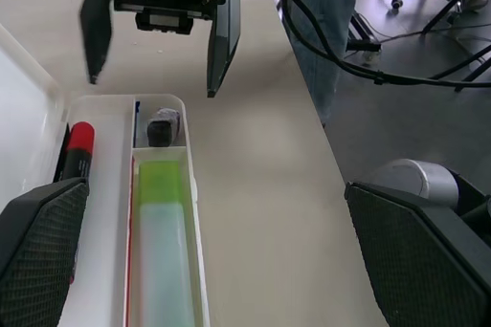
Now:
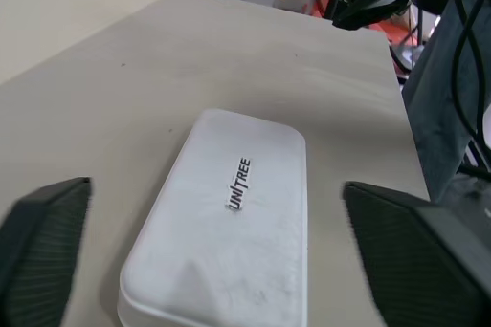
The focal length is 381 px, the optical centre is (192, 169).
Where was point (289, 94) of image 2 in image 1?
[161, 40]
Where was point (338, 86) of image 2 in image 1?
hidden
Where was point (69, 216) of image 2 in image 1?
on the gripper
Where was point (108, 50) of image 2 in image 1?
out of view
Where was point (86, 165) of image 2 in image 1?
out of view
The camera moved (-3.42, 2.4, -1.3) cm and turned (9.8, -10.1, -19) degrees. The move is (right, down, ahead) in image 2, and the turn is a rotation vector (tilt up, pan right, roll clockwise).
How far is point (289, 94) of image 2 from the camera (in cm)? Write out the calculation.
Same point in image 1: (161, 40)
Lens distortion: small
With the camera's turn undone = (161, 40) rotated by (-9.8, 10.1, 19) degrees = (259, 115)
Parallax in x = 259 - 289 = -30 px
Pixels from centre = 259 - 192 = 67 px
Depth = (focal length × move right - pixels from centre × move ahead) / parallax = (381 × (-3.42) - 67 × (-1.3)) / (-30) = (-1303.02 - (-87.1)) / (-30) = -1215.92 / (-30) = 40.5 cm
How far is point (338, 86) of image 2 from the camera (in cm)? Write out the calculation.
Same point in image 1: hidden, so can't triangulate
Estimated depth ≈ 44.0 cm
